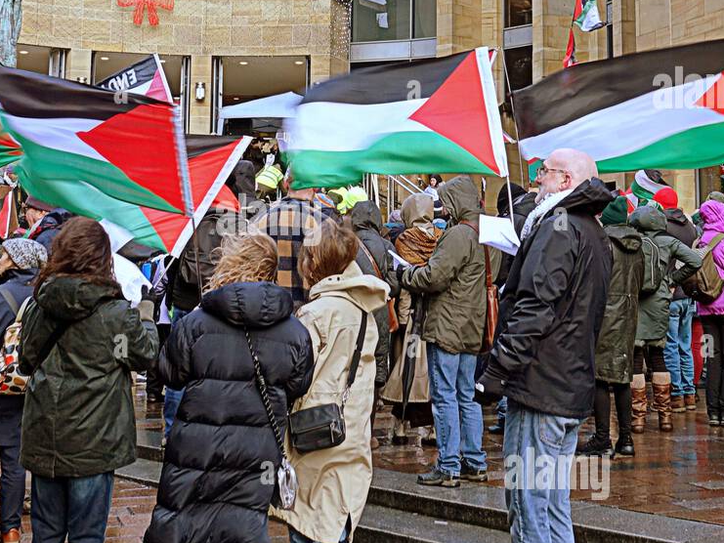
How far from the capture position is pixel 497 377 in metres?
4.35

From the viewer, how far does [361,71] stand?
6659 millimetres

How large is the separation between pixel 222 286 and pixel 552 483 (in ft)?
5.69

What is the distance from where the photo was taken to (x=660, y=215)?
28.9 feet

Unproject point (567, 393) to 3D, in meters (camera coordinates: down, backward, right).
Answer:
(0.55, -4.36, 0.92)

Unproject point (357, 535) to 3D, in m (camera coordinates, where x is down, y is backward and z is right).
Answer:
(1.67, -5.97, -0.04)

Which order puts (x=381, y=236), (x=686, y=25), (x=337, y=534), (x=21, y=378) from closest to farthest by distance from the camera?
(x=337, y=534)
(x=21, y=378)
(x=381, y=236)
(x=686, y=25)

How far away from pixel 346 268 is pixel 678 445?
194 inches

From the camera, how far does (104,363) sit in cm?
408

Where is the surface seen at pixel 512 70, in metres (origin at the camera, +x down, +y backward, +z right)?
(-5.88, -27.96, 4.36)

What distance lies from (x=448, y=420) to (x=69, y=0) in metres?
23.3

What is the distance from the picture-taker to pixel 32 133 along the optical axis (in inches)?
206

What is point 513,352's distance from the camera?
4298 mm

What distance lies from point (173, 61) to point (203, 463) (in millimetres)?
25456

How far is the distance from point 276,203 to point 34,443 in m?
2.91

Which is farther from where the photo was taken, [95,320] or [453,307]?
[453,307]

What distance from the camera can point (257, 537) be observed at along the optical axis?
12.0ft

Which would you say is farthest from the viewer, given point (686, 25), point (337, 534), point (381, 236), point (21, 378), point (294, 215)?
point (686, 25)

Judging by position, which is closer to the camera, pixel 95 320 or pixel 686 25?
pixel 95 320

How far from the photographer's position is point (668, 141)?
6.06 m

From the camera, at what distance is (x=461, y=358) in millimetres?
6681

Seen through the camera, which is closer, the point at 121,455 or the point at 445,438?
the point at 121,455

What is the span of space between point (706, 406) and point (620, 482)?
3651 mm
